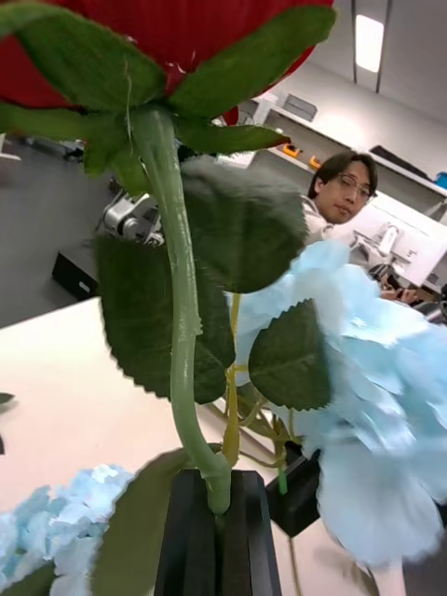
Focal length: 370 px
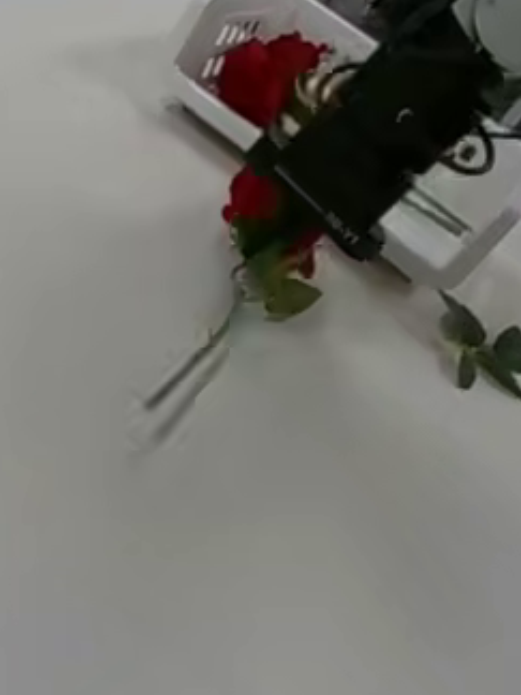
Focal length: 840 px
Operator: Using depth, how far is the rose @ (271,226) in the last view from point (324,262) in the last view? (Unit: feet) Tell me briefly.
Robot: Somewhere around 0.4 ft.
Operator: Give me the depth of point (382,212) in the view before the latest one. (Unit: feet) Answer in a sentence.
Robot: The camera is 8.2 ft from point (382,212) in the view before the latest one.
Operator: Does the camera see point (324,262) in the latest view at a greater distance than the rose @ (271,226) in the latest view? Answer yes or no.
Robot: Yes
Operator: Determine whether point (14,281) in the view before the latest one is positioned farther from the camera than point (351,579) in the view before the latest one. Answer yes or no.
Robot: Yes
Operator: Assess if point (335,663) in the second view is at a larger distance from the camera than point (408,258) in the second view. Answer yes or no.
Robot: No
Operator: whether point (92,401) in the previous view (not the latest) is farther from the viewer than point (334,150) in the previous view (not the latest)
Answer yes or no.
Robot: No
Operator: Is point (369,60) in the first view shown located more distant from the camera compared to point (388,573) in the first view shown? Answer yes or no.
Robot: Yes
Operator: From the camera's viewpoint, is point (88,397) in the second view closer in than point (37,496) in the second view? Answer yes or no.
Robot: No
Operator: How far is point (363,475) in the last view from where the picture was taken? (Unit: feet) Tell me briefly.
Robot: Maybe 1.9 ft.
